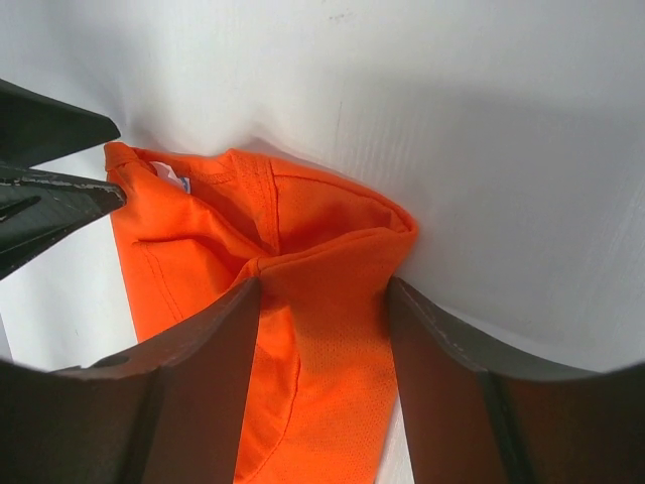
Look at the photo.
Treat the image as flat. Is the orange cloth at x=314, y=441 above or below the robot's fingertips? Below.
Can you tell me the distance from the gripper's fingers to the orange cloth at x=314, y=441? About 77 mm.
